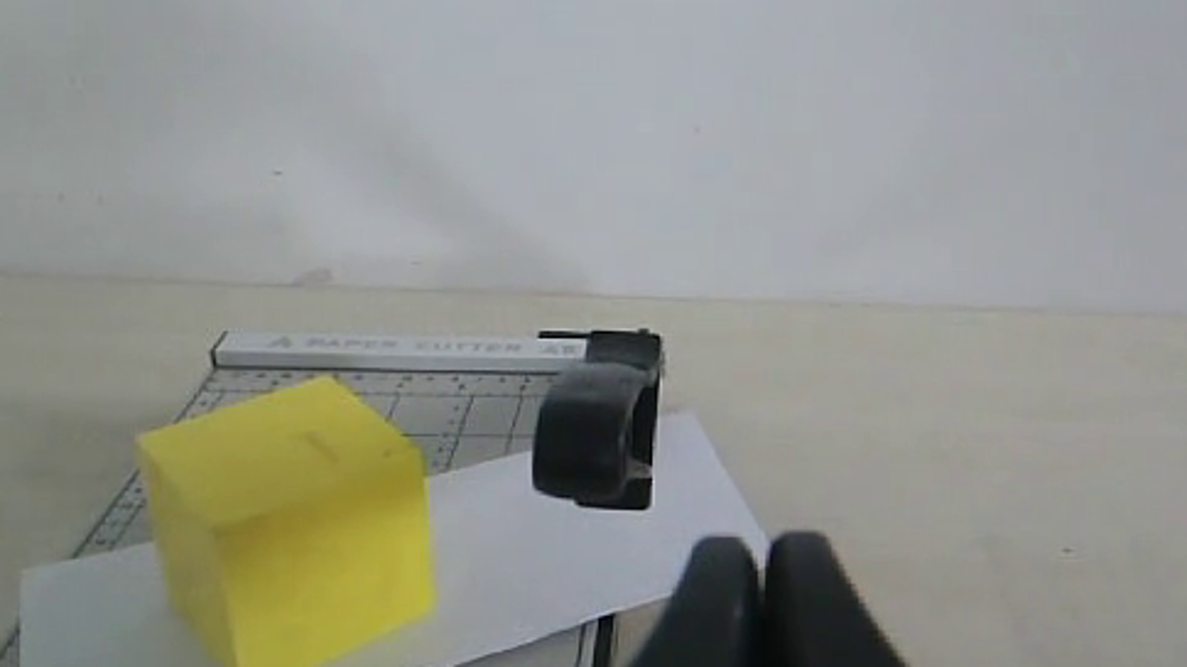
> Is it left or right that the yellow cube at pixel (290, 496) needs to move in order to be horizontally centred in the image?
right
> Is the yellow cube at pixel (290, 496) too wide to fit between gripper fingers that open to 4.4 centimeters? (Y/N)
Y
